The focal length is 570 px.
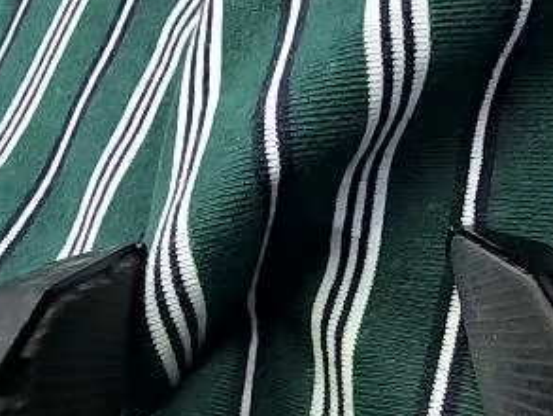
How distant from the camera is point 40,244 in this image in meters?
0.136

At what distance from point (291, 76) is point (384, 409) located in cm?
5.8

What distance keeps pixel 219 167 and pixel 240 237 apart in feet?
0.042

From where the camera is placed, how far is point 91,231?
128mm

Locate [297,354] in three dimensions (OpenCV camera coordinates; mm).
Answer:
(4, 26, 99)

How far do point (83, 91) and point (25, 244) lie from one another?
4.2 cm

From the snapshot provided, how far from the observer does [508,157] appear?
9.5cm

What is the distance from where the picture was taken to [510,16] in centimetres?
9.6

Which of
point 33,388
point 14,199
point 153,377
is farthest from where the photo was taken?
point 14,199

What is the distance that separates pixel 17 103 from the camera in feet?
0.529

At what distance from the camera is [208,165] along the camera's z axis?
0.099 metres

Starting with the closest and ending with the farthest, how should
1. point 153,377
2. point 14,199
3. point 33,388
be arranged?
point 33,388, point 153,377, point 14,199

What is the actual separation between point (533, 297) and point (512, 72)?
4.6 centimetres

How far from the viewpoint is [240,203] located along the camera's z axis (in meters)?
0.098

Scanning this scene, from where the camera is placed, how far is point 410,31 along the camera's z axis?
0.095 metres

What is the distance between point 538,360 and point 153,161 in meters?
0.084

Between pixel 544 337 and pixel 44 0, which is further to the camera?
pixel 44 0

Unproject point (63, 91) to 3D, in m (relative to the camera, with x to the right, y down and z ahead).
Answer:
(-0.057, -0.031, 0.152)

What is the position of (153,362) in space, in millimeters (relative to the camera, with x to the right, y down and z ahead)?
(-20, 25, 92)

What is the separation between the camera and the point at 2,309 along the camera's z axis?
0.067 meters

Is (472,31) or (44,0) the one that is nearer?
(472,31)

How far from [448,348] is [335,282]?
0.021m

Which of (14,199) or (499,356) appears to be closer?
(499,356)
